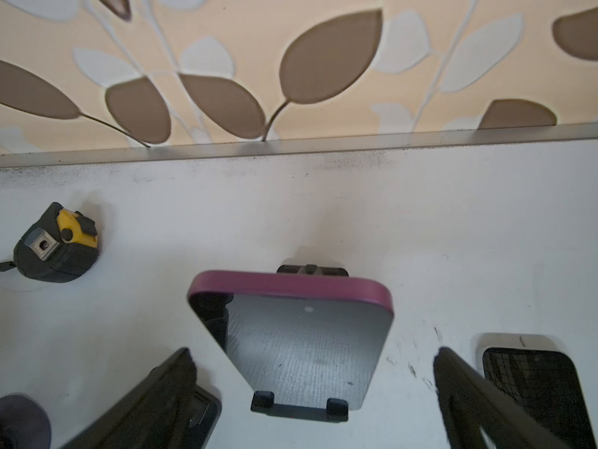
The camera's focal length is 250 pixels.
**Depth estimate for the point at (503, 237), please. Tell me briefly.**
The point at (503, 237) sits 9.4 inches from the camera.

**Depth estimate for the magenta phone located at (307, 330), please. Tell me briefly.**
The magenta phone located at (307, 330) sits 3.7 inches from the camera.

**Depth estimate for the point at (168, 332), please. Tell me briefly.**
The point at (168, 332) sits 9.7 inches from the camera.

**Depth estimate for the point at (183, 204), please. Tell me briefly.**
The point at (183, 204) sits 11.7 inches from the camera.

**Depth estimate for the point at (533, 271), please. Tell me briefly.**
The point at (533, 271) sits 8.8 inches from the camera.

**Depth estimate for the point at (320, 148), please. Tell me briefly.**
The point at (320, 148) sits 12.4 inches from the camera.

